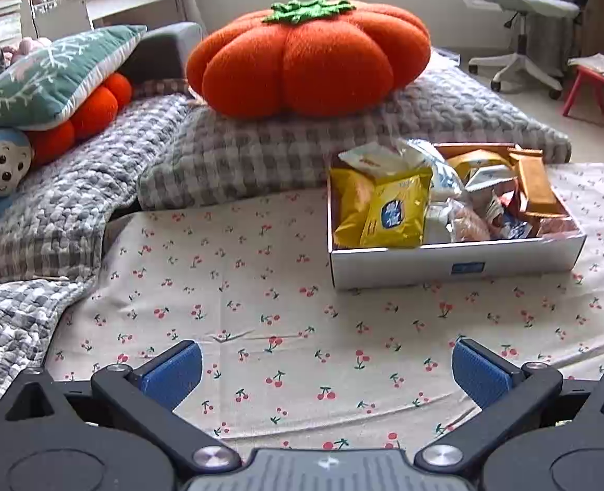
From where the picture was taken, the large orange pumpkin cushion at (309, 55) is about 16.7 inches away.
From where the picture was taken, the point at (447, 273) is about 13.1 inches away.
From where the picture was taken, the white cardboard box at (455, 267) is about 12.9 inches away.
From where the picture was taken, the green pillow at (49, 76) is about 19.5 inches away.
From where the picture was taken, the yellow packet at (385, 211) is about 13.5 inches away.
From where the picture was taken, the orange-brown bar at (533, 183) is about 13.3 inches away.
